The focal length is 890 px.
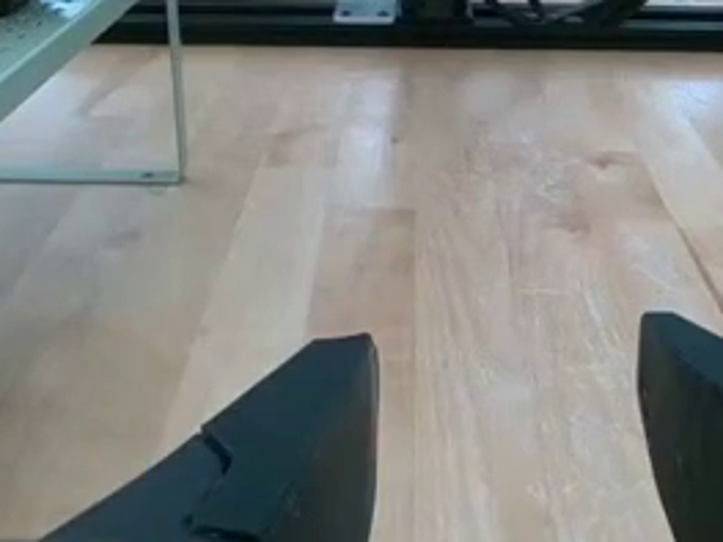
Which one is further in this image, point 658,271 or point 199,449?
point 658,271

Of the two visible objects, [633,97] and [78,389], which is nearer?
[78,389]

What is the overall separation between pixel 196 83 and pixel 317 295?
294 mm

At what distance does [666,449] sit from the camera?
0.095 meters

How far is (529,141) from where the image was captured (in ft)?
1.832

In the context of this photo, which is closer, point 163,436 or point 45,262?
point 163,436

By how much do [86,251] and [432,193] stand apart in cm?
18.6

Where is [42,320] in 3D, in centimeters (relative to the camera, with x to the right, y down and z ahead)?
(-13.9, 2.1, 40.1)

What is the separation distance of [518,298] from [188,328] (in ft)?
0.485

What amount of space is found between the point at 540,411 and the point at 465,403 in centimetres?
2.9

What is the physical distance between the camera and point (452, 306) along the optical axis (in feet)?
1.330

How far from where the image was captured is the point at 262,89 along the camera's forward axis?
642mm

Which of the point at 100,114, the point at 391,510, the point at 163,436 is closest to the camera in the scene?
the point at 391,510

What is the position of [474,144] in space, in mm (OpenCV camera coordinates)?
(71, -80, 555)

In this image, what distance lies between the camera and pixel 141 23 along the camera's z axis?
2.392 ft

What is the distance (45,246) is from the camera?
458 millimetres

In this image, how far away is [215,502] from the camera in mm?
66

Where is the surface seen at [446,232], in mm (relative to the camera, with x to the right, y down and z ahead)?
(45, -21, 463)

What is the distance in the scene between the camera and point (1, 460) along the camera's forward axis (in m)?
0.329

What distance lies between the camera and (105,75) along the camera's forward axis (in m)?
0.666

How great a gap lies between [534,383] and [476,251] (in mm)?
104

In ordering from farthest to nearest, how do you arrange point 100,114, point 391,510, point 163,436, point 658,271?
point 100,114 > point 658,271 > point 163,436 > point 391,510

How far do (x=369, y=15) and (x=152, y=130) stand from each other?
0.783 ft
